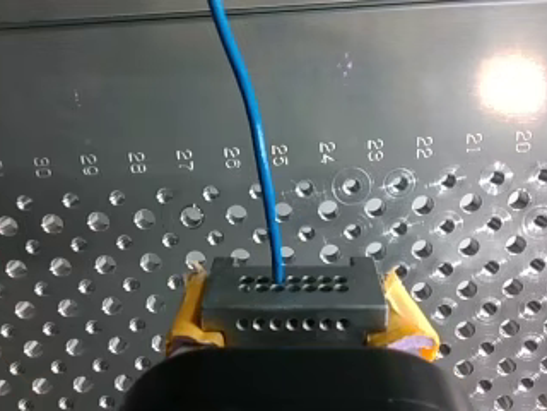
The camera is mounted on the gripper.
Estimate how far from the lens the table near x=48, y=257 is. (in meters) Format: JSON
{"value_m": 0.23}
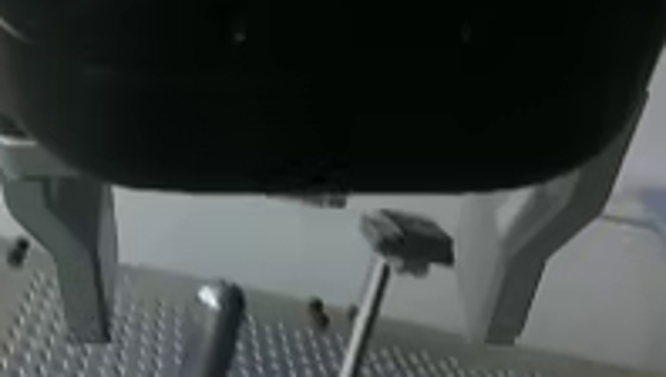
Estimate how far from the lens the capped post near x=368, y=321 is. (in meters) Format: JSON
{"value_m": 0.57}
